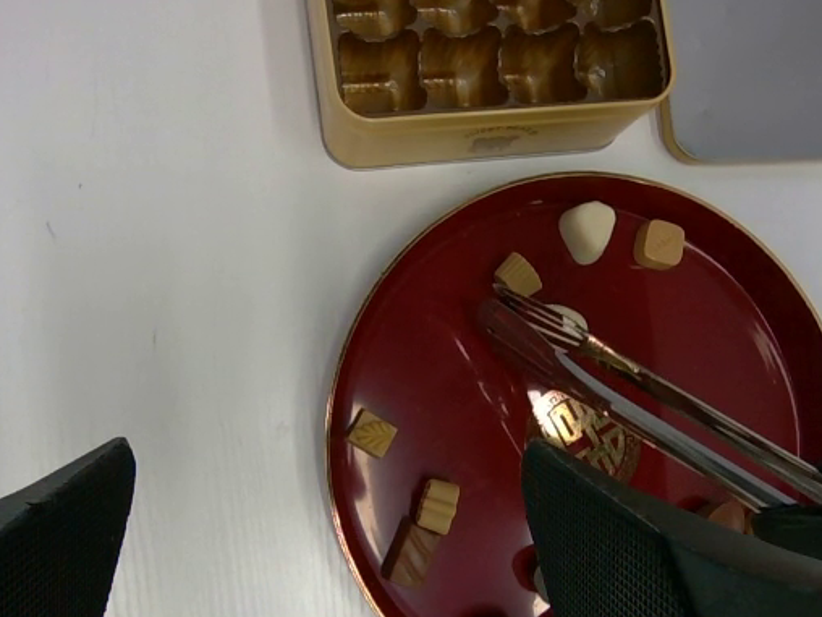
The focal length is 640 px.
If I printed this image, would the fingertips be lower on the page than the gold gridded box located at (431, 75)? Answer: yes
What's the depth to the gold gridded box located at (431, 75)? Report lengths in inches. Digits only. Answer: 13.9
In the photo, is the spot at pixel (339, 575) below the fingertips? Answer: yes
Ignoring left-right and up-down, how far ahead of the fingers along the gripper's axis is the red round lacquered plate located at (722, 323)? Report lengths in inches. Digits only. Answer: 7.3
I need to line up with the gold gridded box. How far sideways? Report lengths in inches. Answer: 2.2 right
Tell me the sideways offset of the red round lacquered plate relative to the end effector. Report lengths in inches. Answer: 9.2 right
